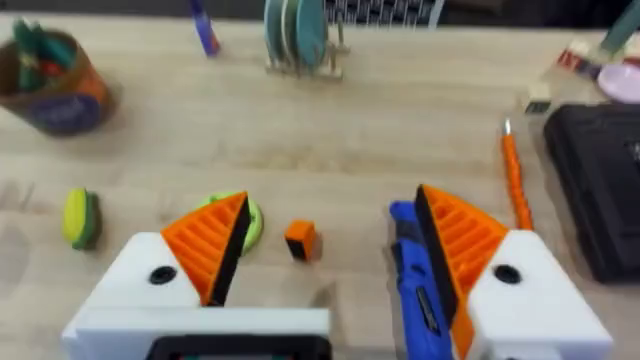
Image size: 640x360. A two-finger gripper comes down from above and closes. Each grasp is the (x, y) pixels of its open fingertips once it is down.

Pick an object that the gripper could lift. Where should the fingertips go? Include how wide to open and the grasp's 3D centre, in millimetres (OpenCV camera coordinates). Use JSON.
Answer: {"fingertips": [[54, 231], [114, 215]], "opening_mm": 75, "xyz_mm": [-313, 64, 477]}

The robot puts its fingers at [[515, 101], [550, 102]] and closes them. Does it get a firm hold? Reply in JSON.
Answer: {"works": true}

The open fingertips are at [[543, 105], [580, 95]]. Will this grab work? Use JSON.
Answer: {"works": false, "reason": "finger_hits_object"}

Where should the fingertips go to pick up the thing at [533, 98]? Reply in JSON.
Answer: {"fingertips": [[521, 92], [547, 113]]}

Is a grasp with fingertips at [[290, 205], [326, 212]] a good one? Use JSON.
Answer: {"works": false, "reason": "misses"}

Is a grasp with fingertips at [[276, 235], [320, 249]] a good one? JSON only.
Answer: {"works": true}

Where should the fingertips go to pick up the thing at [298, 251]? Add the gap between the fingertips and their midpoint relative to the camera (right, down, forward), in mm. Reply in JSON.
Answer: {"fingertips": [[281, 230], [319, 238]], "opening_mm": 43, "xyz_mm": [-27, 66, 405]}

